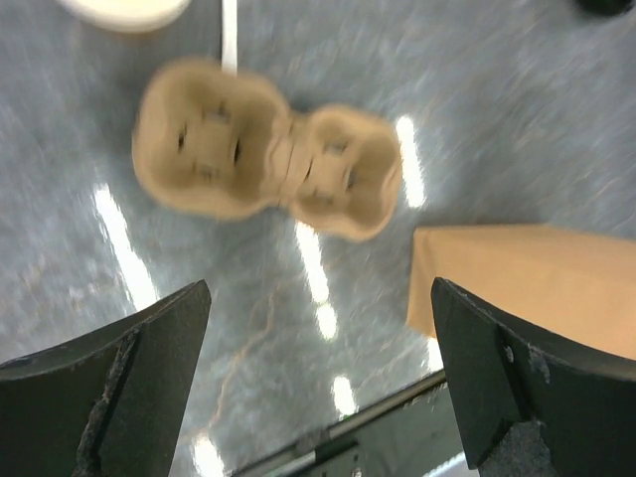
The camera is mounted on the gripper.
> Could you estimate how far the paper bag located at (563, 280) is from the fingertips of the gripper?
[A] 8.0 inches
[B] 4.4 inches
[A]
